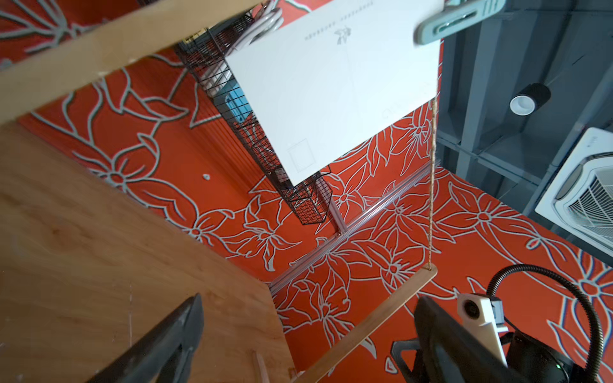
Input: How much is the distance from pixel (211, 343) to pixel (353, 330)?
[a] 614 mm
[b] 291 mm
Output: [b]
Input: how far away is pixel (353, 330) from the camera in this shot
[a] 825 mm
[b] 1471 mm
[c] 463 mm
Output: [c]
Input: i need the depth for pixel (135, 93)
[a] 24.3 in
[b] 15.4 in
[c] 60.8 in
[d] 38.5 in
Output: [b]
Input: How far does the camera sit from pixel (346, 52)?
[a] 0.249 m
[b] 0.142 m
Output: [b]
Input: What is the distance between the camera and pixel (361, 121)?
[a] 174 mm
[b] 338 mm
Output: [a]
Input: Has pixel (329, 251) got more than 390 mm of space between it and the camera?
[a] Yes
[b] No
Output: [a]
